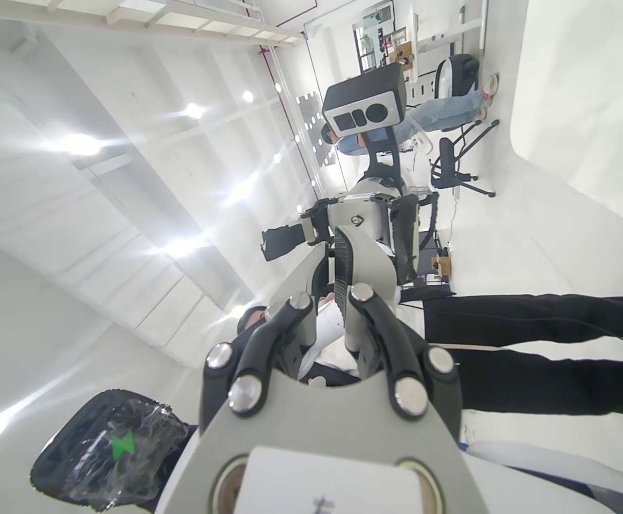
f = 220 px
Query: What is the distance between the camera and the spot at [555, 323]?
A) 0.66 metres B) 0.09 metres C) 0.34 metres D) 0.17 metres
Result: A
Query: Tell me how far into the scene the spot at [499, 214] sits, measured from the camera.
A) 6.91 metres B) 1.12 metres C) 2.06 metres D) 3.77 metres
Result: C
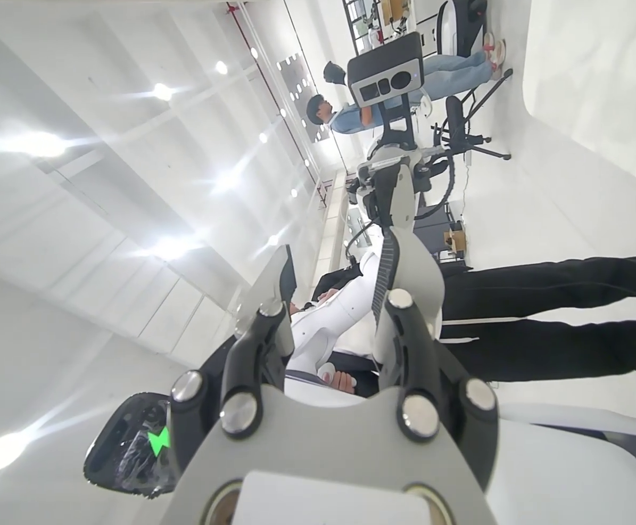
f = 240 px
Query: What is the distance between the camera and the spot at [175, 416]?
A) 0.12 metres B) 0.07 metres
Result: B
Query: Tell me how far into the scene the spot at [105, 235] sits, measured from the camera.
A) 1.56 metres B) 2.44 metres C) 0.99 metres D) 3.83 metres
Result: D
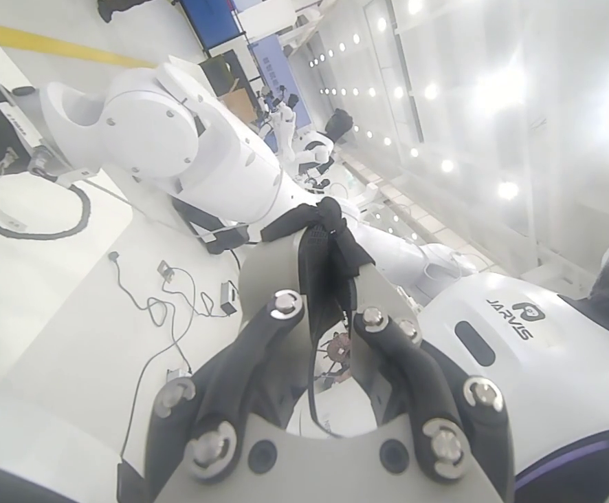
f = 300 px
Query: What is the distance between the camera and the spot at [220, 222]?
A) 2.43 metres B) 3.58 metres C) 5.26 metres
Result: A
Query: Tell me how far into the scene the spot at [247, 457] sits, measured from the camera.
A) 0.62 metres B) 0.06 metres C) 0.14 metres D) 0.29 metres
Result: B
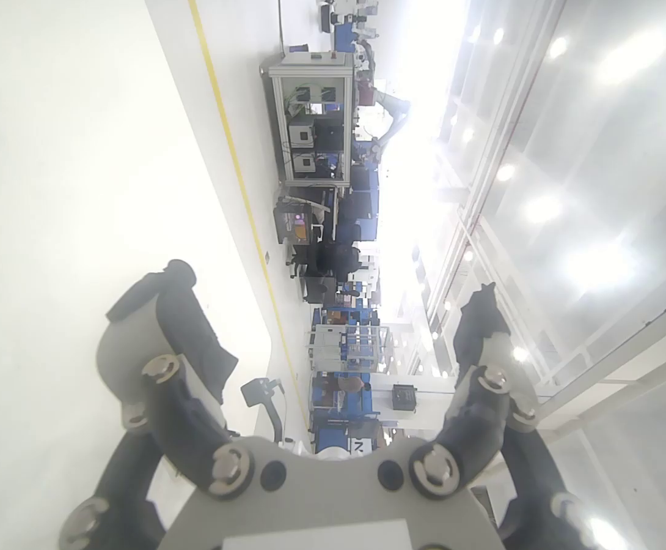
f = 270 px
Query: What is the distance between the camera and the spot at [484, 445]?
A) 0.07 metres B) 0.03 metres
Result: A
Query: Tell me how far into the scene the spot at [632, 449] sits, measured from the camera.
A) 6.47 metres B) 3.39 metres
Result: B
